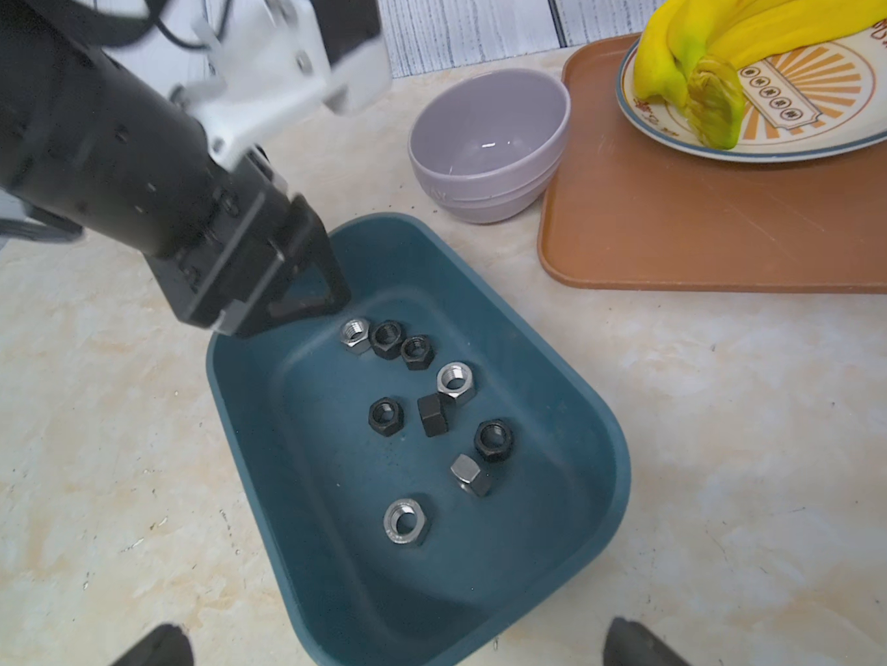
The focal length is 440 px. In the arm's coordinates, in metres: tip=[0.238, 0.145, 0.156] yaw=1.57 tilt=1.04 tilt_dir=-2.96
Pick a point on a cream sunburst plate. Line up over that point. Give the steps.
Cream sunburst plate: at (837, 122)
Going straight down, the gripper lands at: (467, 648)
Error right in the picture ≈ 0.248 m
Error up in the picture ≈ 0.270 m
Picture right, in the arm's axes = (cos(yaw), sin(yaw)) = (cos(1.57), sin(1.57)) = (0.001, 1.000)
Picture up, in the arm's axes = (-sin(yaw), cos(yaw)) = (-1.000, 0.001)
Move = error right × picture right + error up × picture up = 0.248 × (0.001, 1.000) + 0.270 × (-1.000, 0.001) = (-0.270, 0.248) m
Target = tip + move = (0.238, 0.145) + (-0.270, 0.248) = (-0.032, 0.393) m
Distance to move = √((-0.270)² + 0.248²) = 0.367 m
Lined up before the move (within 0.02 m)? 0.367 ≥ 0.02, so no
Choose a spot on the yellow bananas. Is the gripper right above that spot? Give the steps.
Yellow bananas: at (765, 14)
Going straight down, the gripper lands at: (467, 648)
Error right in the picture ≈ 0.224 m
Error up in the picture ≈ 0.343 m
Picture right, in the arm's axes = (cos(yaw), sin(yaw)) = (cos(1.57), sin(1.57)) = (0.001, 1.000)
Picture up, in the arm's axes = (-sin(yaw), cos(yaw)) = (-1.000, 0.001)
Move = error right × picture right + error up × picture up = 0.224 × (0.001, 1.000) + 0.343 × (-1.000, 0.001) = (-0.343, 0.224) m
Target = tip + move = (0.238, 0.145) + (-0.343, 0.224) = (-0.105, 0.369) m
Distance to move = √((-0.343)² + 0.224²) = 0.410 m
Lined up (within 0.02 m)? 0.410 ≥ 0.02, so no
